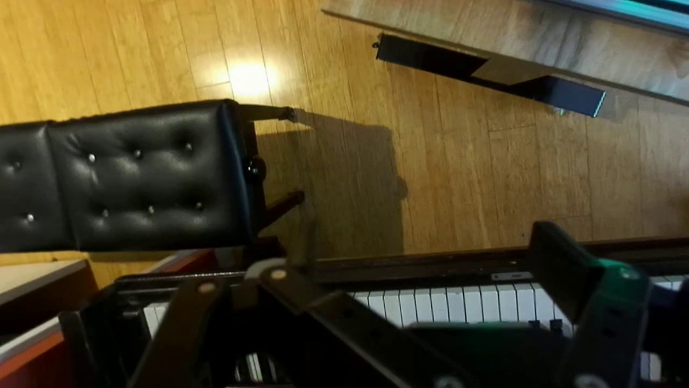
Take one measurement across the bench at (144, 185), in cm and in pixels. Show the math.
Real size ≈ 36.3 cm
Edge pixels: (142, 109), (147, 250)
Size in the image = √((147 - 142)² + (250 - 109)²) = 141 px
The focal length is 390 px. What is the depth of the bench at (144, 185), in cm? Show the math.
Distance from the camera = focal length · real size / size in the image = 390 · 36.3 / 141 = 100.4 cm
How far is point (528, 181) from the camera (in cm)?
122.3
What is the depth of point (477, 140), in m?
1.235
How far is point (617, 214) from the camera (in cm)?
118.8
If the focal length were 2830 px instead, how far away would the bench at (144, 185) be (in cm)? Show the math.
Distance from the camera = focal length · real size / size in the image = 2830 · 36.3 / 141 = 728.6 cm
